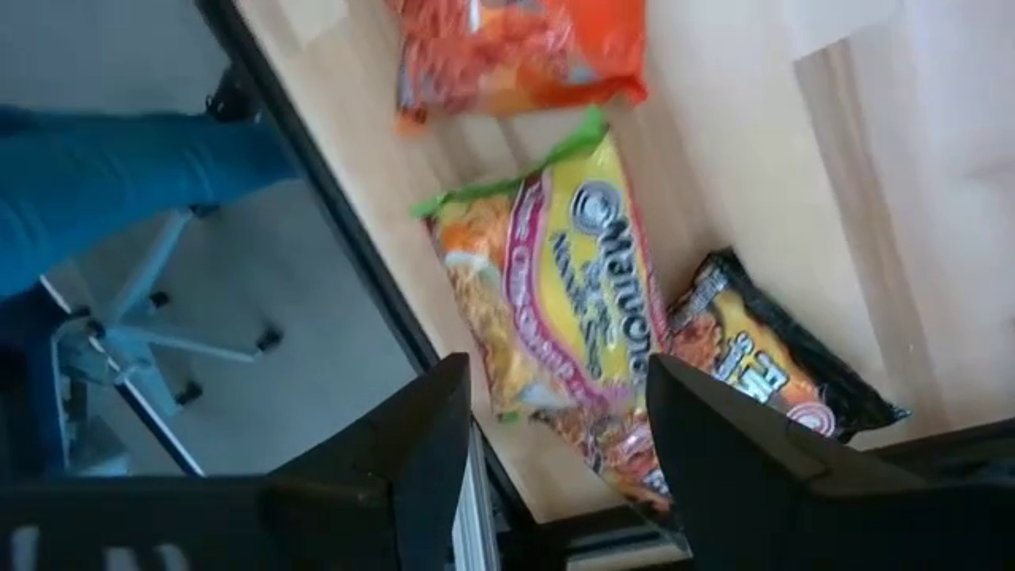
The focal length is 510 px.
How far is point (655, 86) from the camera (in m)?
0.242
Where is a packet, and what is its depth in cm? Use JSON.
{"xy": [501, 56], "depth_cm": 21.4}
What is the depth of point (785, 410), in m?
0.250
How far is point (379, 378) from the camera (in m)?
1.329
